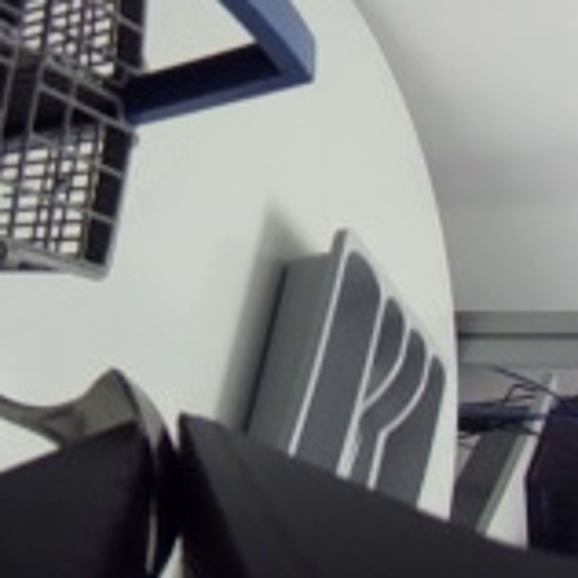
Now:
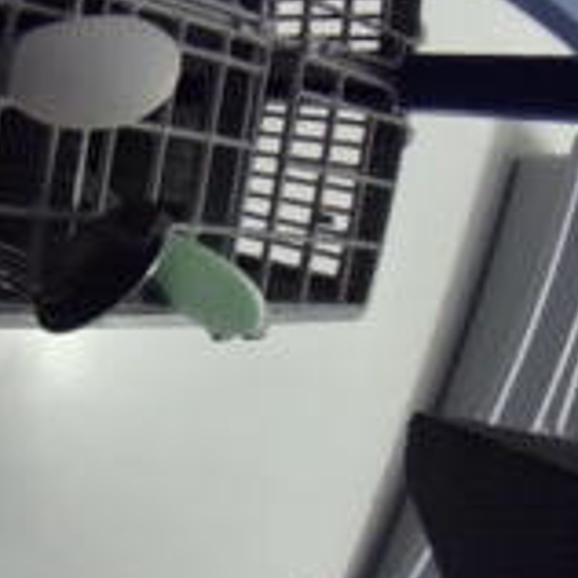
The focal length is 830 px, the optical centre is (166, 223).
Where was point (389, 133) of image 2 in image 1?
[117, 135]
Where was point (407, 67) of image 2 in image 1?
[130, 87]
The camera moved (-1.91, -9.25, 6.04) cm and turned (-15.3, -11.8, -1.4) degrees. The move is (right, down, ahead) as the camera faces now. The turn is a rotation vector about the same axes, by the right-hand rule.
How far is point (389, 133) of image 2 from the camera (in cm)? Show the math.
Same point in image 1: (117, 135)
Lens distortion: too large to triangulate
Depth by eye ≈ 24.5 cm
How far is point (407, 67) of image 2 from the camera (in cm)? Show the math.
Same point in image 1: (130, 87)
Lens distortion: too large to triangulate
Depth by eye ≈ 23.8 cm
